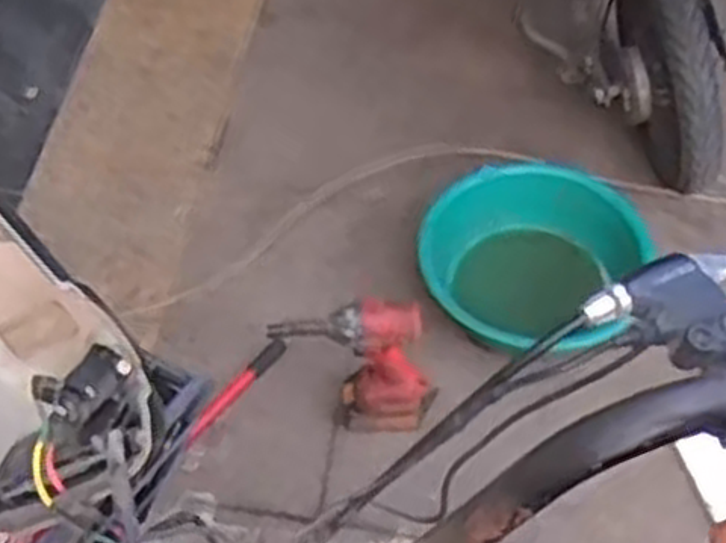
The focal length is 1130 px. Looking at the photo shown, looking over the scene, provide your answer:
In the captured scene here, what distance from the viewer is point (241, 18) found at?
2146 millimetres

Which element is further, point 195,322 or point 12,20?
point 12,20

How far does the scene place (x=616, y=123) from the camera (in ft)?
6.345

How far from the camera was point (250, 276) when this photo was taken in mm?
1849

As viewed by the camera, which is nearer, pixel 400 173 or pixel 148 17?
pixel 400 173

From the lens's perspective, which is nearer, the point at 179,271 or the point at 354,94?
the point at 179,271

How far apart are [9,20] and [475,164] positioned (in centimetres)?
91.4

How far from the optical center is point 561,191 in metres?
1.813

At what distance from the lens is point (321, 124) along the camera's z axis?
2033 mm

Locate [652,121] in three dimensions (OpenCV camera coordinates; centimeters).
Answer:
(46.6, -24.0, 184.7)

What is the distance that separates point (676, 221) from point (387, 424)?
0.634 metres

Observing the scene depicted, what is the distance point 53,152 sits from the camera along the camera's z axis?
1.957 meters

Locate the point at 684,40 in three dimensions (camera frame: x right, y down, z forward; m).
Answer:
(0.461, -0.331, 1.656)

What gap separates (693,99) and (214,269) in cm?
78.1

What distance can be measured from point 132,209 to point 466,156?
557 mm

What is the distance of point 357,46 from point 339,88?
0.099m

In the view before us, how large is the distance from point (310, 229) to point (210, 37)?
469 millimetres

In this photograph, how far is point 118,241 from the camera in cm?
183.5

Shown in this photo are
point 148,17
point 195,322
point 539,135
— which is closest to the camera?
point 195,322

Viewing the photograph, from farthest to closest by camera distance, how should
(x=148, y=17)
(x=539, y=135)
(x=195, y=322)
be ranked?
(x=148, y=17), (x=539, y=135), (x=195, y=322)

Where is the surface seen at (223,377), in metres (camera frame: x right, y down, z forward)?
(-0.217, 0.164, 1.751)

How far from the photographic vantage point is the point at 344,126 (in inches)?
80.23

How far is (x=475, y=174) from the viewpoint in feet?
5.956
